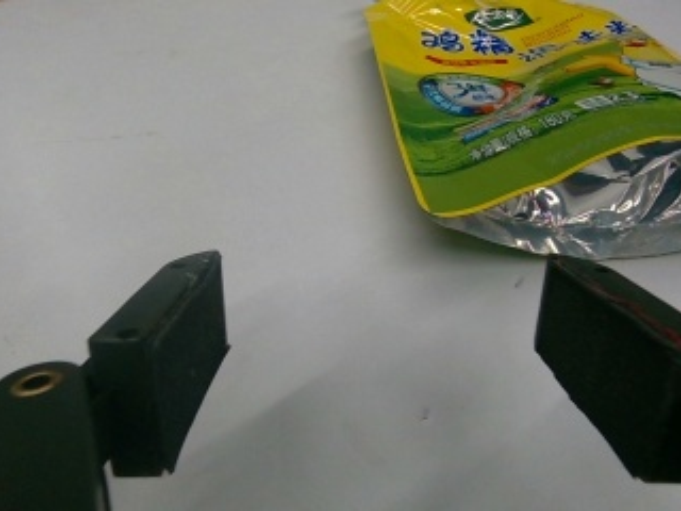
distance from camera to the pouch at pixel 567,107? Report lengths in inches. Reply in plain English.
The z-distance from the camera to the pouch at pixel 567,107 is 5.7 in.

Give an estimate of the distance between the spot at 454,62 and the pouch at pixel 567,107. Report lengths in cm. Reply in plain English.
In the real scene, the spot at 454,62 and the pouch at pixel 567,107 are separated by 7.9 cm, point to point.

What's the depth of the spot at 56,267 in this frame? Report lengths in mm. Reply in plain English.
The spot at 56,267 is at a depth of 147 mm.

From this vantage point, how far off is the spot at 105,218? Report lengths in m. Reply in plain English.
The estimated depth of the spot at 105,218 from the camera is 0.161 m.

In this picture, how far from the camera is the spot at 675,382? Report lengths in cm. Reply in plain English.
Seen from the camera, the spot at 675,382 lies at a depth of 6.5 cm.

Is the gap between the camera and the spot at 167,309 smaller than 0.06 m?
no

